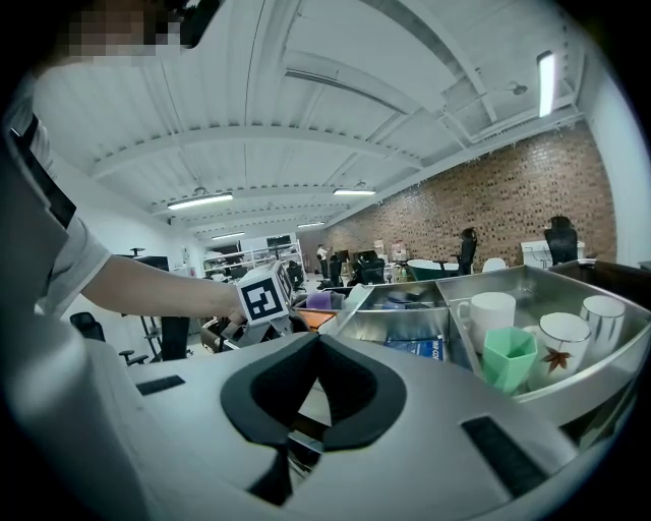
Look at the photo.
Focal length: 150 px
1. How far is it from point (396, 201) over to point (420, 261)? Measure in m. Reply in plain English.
My estimate is 1.8 m.
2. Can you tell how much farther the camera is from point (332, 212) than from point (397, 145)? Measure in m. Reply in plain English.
That's about 2.3 m.
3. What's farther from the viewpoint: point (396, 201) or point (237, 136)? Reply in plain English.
That would be point (396, 201).
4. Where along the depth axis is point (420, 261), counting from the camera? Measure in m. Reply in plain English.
It's about 2.8 m away.
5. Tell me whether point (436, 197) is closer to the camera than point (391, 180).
Yes.
